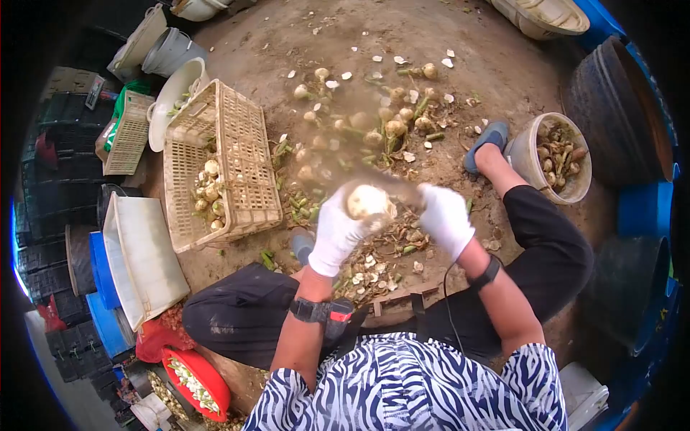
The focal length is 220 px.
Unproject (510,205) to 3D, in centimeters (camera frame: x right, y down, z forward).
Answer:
(38.6, -5.6, 43.4)

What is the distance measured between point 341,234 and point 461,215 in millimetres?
200

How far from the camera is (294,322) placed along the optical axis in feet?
1.059

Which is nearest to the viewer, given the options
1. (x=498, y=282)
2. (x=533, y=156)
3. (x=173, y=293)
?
(x=498, y=282)

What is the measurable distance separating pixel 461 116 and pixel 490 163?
0.222m

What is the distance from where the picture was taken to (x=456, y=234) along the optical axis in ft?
1.059

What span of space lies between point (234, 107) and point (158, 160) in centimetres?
89.2

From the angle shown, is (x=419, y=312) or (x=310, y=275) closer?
(x=310, y=275)

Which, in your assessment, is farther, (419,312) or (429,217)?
(419,312)

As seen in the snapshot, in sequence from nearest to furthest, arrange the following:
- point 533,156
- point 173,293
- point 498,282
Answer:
point 498,282, point 533,156, point 173,293

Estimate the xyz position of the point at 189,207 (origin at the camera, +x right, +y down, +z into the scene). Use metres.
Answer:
(-0.616, -0.080, 0.676)

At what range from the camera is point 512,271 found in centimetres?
39.8

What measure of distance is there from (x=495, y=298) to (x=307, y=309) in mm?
302

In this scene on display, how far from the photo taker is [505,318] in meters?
0.274

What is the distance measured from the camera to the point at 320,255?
33.1cm

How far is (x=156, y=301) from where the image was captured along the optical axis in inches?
29.70

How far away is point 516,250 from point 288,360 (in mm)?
753

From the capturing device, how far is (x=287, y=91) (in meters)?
0.738

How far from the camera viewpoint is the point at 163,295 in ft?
2.550

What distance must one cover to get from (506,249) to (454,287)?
228 mm

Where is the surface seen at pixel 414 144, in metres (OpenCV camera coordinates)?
(0.201, -0.269, 0.652)

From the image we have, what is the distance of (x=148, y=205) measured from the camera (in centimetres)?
84.8

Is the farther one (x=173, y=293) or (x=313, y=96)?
(x=173, y=293)
